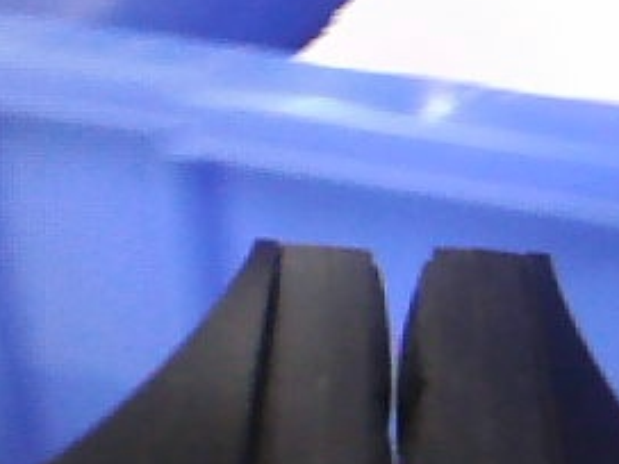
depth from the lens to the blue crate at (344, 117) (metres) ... 0.236
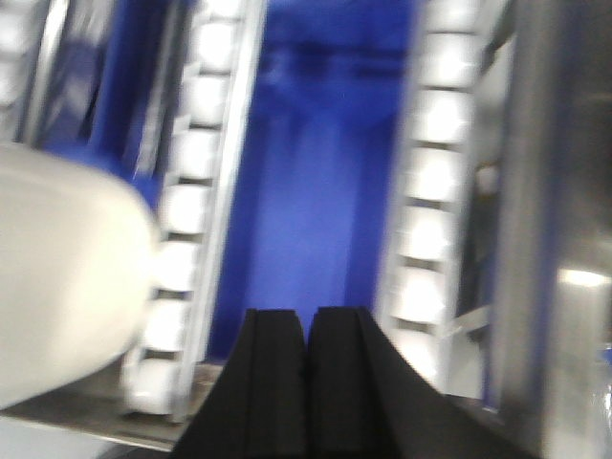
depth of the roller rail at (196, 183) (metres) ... 0.287
